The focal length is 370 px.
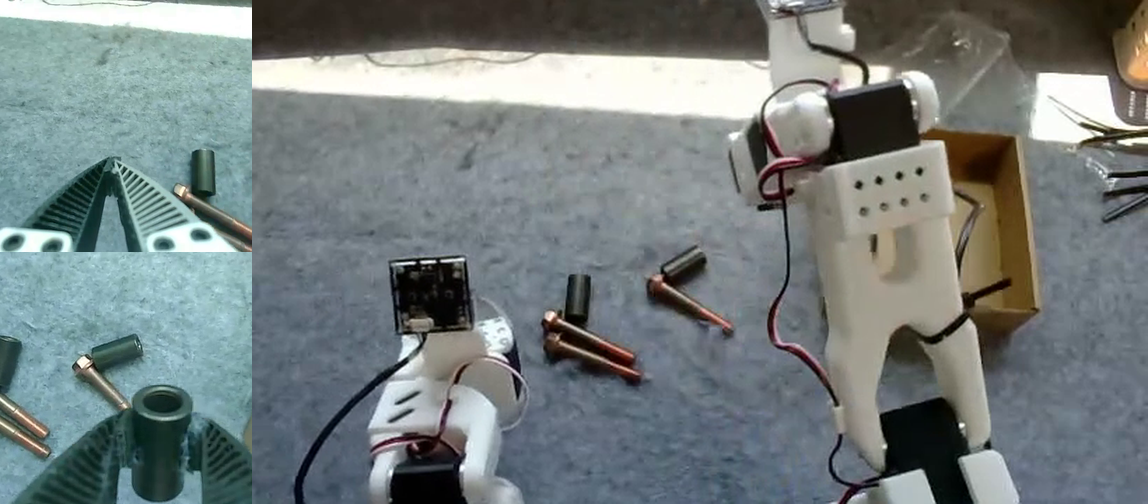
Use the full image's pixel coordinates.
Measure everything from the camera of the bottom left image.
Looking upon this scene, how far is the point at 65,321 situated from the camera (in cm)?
28.7

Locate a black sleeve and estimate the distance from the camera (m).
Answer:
(159,444), 0.114 m

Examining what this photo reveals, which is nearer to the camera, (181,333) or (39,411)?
(181,333)

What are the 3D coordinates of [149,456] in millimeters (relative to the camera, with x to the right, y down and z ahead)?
(8, 24, 117)

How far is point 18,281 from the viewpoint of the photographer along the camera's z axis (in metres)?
0.29

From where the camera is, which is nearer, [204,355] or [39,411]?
[204,355]

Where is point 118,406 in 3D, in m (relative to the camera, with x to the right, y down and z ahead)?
(-0.005, 0.021, 0.280)

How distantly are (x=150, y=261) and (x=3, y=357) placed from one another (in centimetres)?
12.8

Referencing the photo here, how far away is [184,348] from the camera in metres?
0.27

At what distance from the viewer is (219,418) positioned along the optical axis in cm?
27.5

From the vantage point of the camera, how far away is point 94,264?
0.28 meters

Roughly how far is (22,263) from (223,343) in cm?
16.3

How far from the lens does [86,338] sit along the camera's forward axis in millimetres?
286

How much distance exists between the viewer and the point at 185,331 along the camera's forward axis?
10.75 inches

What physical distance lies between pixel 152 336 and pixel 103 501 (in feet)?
0.64

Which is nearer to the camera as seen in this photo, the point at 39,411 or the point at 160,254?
the point at 160,254

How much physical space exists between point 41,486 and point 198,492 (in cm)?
21.3

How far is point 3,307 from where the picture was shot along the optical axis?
0.965 ft
